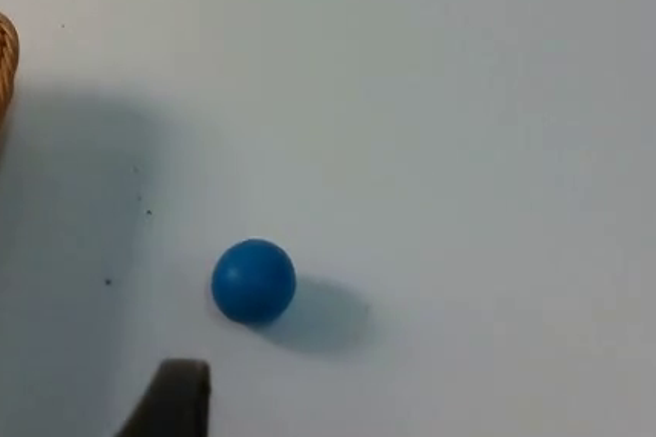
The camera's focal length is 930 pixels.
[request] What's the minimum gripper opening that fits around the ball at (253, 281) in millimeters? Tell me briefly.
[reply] The real-world width of the ball at (253, 281) is close to 42 mm.
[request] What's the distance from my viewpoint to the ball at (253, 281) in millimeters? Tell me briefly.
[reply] From where the picture was taken, the ball at (253, 281) is about 460 mm away.
